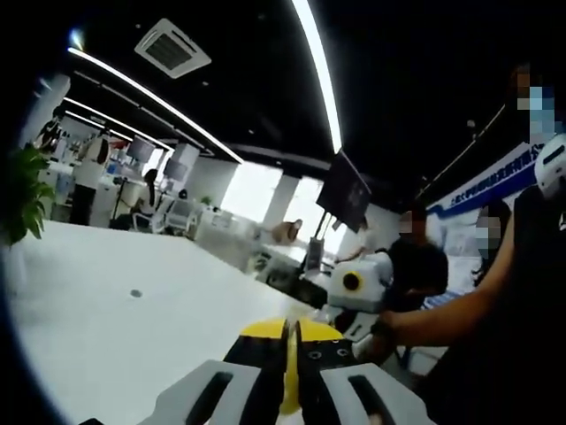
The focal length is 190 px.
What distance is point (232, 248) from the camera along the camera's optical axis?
1.26 m

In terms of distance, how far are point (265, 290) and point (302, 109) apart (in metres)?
2.87

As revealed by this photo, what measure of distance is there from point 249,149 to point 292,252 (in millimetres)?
3240

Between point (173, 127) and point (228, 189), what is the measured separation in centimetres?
270.8

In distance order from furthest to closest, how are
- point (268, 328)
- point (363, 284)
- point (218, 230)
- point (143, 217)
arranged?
point (143, 217) → point (218, 230) → point (363, 284) → point (268, 328)

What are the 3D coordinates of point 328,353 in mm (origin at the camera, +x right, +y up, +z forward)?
(15, -51, 65)

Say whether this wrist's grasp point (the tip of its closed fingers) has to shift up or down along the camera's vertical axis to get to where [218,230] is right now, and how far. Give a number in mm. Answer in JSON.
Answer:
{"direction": "up", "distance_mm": 55}

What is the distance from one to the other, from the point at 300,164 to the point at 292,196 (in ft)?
3.38

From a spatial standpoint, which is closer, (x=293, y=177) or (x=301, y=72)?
(x=301, y=72)

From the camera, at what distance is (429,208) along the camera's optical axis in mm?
2898

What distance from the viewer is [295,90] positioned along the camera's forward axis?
218.3cm

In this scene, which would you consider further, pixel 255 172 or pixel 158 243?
pixel 255 172

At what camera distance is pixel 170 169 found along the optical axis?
2.88 metres

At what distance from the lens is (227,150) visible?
185.89 inches

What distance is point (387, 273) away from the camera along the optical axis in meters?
0.22

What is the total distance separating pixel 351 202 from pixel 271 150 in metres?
3.87

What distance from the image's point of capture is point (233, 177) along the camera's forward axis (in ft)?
18.49

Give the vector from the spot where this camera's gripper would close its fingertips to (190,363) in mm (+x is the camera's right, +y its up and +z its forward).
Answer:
(-218, -234, 160)

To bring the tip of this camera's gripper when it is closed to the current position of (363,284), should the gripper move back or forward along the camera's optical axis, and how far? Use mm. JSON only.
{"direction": "forward", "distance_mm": 91}

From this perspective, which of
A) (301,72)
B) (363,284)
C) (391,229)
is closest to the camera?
(363,284)

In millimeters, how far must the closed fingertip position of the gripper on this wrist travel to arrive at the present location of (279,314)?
659

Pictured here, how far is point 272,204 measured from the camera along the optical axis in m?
5.30

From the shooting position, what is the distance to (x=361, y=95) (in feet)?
5.97

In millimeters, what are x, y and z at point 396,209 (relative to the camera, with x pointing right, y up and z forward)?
(2653, 558, 4249)

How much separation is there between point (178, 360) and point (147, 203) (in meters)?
2.61

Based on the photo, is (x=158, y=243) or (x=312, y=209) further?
(x=312, y=209)

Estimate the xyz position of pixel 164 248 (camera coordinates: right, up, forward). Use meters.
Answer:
(-0.691, -0.092, 0.842)
